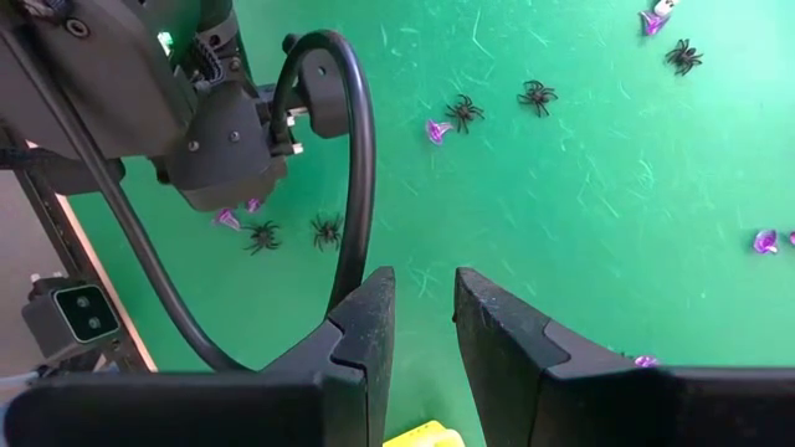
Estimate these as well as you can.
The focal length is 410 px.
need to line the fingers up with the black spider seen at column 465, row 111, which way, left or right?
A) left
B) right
B)
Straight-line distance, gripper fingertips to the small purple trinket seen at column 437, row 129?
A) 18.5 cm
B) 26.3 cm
B)
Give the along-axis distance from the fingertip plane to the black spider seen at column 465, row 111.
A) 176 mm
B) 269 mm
B)
